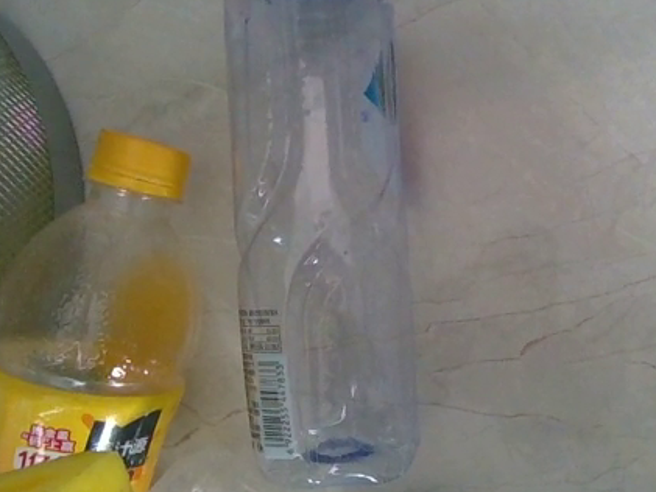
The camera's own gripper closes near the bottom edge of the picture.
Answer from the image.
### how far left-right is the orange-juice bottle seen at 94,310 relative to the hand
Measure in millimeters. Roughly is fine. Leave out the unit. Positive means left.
+106

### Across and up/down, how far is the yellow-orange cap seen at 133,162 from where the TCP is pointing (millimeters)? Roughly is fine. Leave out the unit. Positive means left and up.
[+95, +11]

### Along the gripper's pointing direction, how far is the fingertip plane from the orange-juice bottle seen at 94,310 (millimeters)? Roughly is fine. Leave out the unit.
97

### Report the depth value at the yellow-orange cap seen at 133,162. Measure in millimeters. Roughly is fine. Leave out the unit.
196

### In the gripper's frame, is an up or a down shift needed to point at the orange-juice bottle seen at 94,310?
down

